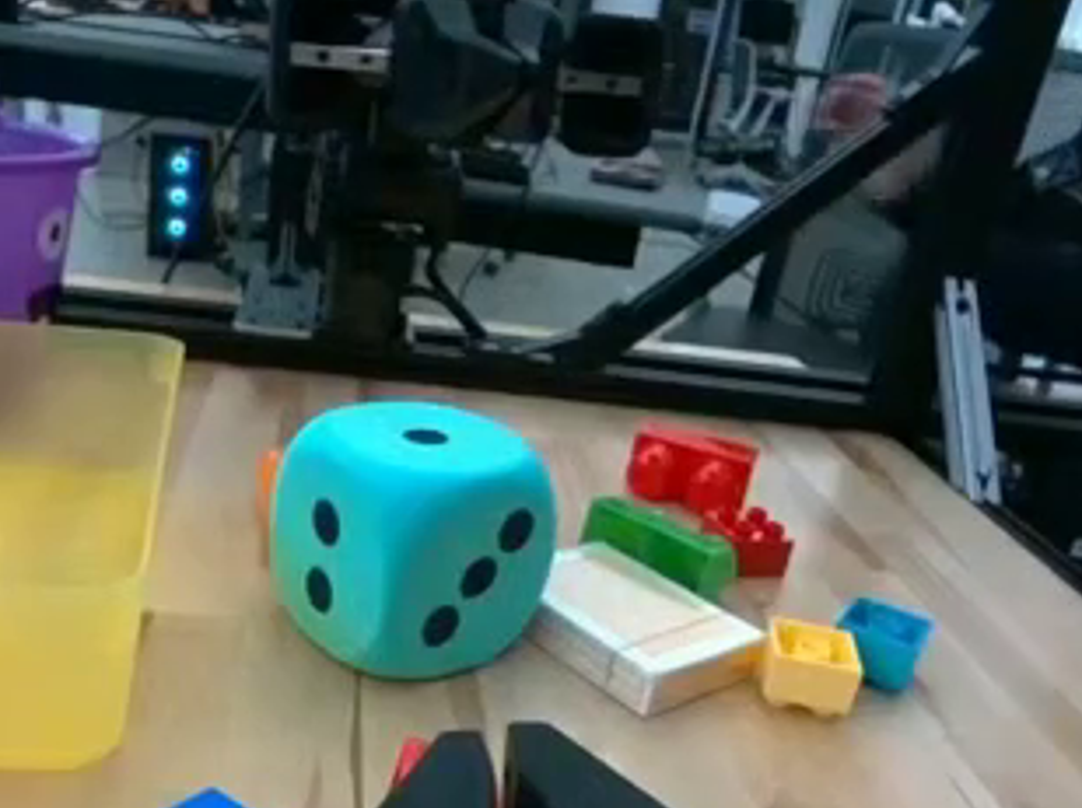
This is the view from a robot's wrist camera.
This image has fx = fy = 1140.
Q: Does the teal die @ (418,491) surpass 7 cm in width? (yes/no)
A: yes
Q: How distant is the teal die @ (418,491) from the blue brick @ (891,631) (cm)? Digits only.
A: 21.4
